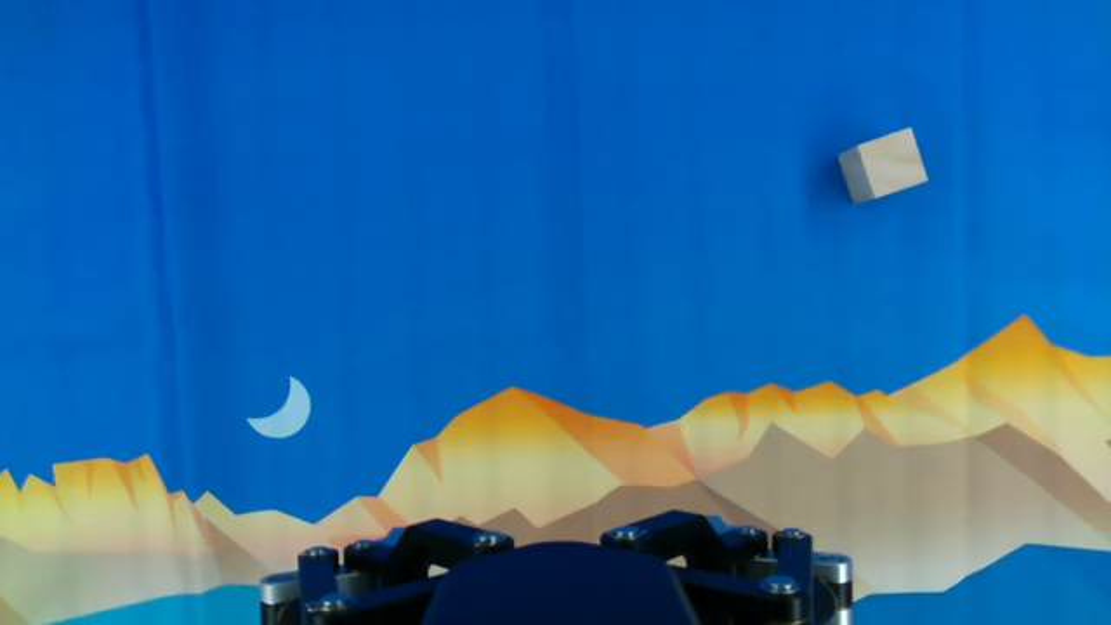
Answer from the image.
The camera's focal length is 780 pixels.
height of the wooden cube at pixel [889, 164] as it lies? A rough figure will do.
around 3 centimeters
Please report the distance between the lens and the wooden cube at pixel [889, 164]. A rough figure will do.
around 42 centimeters
